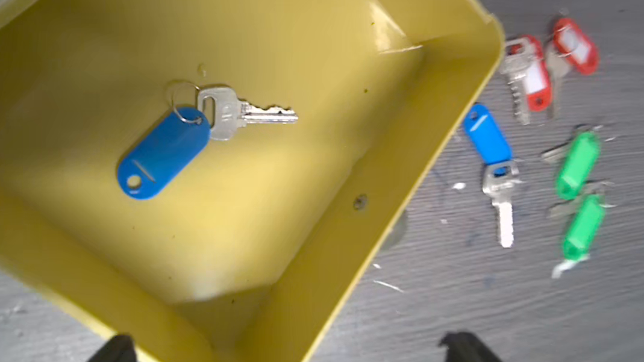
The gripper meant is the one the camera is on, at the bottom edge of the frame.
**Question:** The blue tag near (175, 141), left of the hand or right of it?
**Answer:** left

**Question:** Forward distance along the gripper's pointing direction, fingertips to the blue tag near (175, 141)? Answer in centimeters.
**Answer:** 10.5

